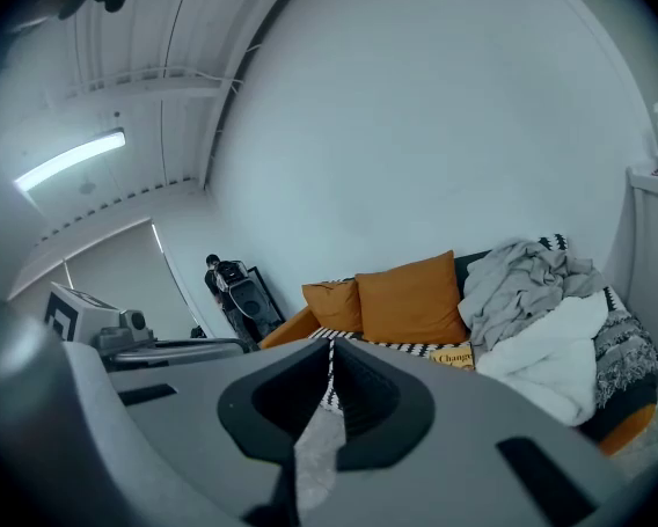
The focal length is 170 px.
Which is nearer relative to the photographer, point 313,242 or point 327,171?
point 327,171

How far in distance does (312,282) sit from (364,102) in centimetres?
135.0

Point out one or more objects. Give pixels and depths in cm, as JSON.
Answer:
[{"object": "book", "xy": [453, 358], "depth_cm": 50.1}]

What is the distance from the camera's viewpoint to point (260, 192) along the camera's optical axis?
1546 millimetres

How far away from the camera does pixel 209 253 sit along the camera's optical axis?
97.71 inches

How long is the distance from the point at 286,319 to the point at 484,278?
237.7 centimetres

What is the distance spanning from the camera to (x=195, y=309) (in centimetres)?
225.7

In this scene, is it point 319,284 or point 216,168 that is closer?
point 319,284

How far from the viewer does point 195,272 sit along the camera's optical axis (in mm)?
2315

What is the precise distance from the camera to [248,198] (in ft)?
5.708

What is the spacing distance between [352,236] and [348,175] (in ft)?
1.189

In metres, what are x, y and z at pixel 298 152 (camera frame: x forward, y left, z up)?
(1.055, 0.213, 0.751)

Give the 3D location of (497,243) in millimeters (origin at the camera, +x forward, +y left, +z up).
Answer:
(546, -694, 75)

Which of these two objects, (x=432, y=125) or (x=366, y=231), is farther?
(x=366, y=231)

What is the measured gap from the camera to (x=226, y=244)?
2662mm

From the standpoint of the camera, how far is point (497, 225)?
52.3cm

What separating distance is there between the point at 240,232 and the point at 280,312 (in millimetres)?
1257

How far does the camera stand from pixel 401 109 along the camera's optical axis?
568 mm
